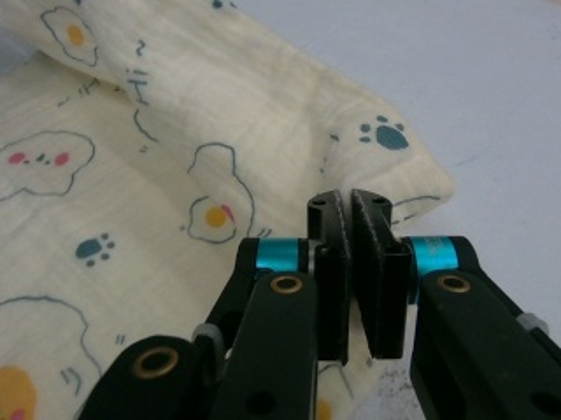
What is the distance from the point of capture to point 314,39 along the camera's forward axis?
258 mm

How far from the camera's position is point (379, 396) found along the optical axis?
129 mm

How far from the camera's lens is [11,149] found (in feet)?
0.716

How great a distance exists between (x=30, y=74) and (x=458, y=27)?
28.9 cm

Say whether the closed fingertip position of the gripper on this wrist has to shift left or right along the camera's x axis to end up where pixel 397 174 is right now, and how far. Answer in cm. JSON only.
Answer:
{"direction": "right", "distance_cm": 2.7}

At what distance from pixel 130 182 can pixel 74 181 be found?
3.0 centimetres

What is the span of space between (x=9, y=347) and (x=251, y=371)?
145mm

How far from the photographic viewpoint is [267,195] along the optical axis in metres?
0.163

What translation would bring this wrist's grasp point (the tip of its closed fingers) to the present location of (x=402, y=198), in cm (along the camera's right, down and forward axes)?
(2.9, -1.1, 2.9)

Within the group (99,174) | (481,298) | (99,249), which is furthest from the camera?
(99,174)

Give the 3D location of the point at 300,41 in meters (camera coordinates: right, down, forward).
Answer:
(0.014, -0.115, 0.257)

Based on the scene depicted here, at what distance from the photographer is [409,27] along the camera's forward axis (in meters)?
0.259

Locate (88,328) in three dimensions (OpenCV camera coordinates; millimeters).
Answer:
(-75, 46, 154)

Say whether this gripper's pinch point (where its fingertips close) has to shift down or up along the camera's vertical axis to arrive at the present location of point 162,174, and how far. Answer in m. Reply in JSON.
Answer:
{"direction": "up", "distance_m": 0.025}

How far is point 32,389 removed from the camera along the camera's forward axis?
143mm

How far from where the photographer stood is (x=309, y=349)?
5.5cm

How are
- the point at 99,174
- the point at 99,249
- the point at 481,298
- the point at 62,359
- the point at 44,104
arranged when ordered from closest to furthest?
the point at 481,298 < the point at 62,359 < the point at 99,249 < the point at 99,174 < the point at 44,104

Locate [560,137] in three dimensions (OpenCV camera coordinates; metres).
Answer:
(0.147, -0.038, 0.189)

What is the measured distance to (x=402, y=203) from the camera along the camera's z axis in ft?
0.462

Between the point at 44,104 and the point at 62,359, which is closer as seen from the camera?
the point at 62,359

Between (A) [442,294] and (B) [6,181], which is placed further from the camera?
(B) [6,181]

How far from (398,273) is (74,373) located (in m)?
0.129

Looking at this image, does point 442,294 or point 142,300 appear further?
point 142,300

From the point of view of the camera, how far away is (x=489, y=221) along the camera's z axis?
0.164 metres

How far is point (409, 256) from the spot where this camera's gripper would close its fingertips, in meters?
0.037

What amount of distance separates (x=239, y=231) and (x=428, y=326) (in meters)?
0.116

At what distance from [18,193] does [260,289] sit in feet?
0.599
